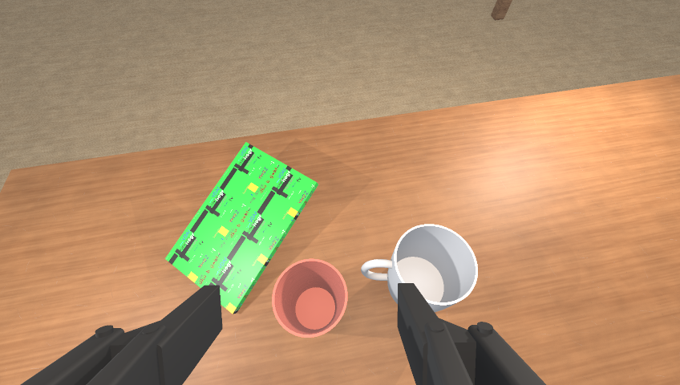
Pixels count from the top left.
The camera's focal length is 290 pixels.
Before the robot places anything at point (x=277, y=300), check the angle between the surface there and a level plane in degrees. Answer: Roughly 79°
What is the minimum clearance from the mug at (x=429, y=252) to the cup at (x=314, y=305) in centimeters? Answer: Roughly 3.2 cm
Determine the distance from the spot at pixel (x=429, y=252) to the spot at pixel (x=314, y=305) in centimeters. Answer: Roughly 18.3 cm
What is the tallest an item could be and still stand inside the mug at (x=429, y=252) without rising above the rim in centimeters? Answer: Roughly 10.1 cm
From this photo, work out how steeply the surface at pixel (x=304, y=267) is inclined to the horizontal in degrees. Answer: Roughly 81°
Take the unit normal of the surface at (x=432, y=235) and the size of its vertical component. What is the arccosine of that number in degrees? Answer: Roughly 89°
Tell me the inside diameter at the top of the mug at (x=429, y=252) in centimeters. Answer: Roughly 9.1 cm
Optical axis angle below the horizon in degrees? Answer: Roughly 59°
